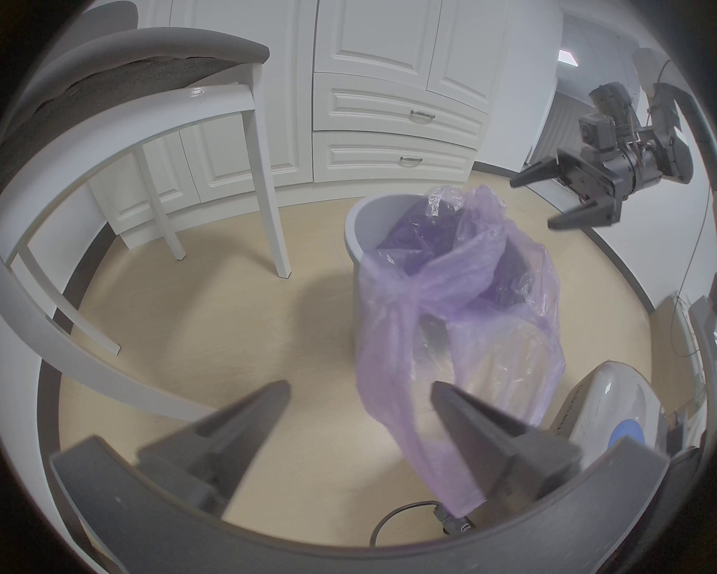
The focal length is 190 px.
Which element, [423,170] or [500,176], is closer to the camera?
[423,170]

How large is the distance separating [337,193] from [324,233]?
24.3 cm

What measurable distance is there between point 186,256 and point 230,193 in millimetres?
251

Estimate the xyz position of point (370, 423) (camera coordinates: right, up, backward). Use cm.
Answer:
(2.0, -22.1, -27.5)

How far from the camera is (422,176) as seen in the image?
773 millimetres

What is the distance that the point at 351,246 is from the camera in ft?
0.563

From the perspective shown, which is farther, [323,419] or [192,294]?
[192,294]

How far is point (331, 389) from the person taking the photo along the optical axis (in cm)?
30.6

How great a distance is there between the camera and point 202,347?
318 millimetres

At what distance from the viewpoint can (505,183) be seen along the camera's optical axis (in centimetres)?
141.1

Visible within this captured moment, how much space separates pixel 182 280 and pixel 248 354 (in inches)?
12.63

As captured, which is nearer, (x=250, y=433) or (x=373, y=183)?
(x=250, y=433)

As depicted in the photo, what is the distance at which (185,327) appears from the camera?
33.7cm

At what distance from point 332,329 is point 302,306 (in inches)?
3.34

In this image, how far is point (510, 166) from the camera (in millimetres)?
1556

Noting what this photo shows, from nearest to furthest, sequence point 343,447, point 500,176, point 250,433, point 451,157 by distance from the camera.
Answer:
point 250,433 → point 343,447 → point 451,157 → point 500,176

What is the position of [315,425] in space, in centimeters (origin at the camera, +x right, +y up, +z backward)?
(-6.9, -22.0, -26.6)

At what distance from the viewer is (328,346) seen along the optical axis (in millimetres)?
357

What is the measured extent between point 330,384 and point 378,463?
0.500ft

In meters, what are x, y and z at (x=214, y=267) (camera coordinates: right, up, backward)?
(-0.394, 0.058, -0.455)

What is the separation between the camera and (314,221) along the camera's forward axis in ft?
2.038

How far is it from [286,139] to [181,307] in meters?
0.561

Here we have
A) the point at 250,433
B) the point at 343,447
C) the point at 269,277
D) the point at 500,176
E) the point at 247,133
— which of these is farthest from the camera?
the point at 500,176
